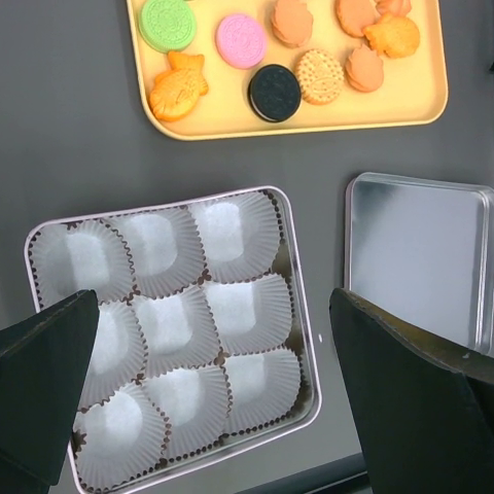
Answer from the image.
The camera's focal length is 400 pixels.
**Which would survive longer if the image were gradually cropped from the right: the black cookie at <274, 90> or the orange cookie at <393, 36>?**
the black cookie

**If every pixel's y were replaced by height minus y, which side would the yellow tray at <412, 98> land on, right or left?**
right

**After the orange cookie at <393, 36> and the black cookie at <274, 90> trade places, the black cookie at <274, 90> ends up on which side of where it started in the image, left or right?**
right

